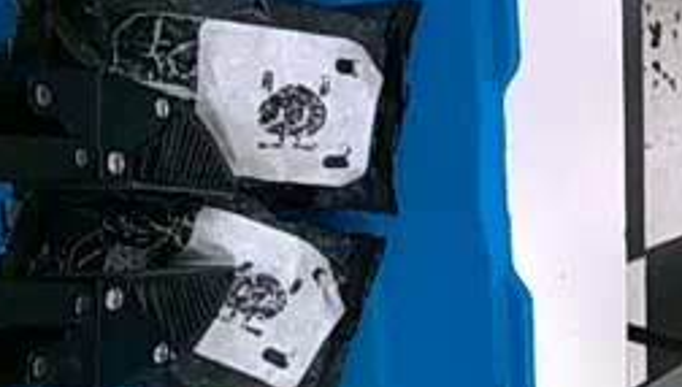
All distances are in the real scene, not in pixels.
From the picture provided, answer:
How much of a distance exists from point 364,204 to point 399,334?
2.96 inches

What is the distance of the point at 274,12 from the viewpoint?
8.20 inches

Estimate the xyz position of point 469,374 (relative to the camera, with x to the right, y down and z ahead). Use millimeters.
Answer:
(54, 77, 239)

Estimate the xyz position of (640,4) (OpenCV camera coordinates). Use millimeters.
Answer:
(833, -531, 1567)

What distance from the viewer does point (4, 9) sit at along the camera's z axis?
208 millimetres

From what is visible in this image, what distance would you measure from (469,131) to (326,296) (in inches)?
3.23

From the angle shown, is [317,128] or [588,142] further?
[588,142]

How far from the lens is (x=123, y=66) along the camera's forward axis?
192mm

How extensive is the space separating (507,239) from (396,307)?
0.067 m

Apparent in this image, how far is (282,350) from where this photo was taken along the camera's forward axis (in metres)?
0.204

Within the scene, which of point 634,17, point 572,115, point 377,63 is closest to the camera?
point 377,63

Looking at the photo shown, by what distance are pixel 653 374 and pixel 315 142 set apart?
1.923 metres

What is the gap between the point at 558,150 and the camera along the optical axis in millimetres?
336

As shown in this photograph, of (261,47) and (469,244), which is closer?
(261,47)

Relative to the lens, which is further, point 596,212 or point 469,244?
point 596,212

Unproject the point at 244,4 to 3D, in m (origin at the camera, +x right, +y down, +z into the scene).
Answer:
(-0.031, -0.063, 0.205)

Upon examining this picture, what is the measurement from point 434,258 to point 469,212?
0.029 m

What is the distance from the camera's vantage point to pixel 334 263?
0.687ft

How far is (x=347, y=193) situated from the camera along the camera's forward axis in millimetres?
223

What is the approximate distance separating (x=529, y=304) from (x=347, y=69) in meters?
0.116

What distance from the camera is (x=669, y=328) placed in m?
1.773

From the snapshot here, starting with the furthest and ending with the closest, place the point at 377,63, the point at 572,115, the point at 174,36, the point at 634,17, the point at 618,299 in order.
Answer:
the point at 634,17 > the point at 618,299 > the point at 572,115 > the point at 377,63 > the point at 174,36

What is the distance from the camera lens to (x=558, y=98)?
333 millimetres
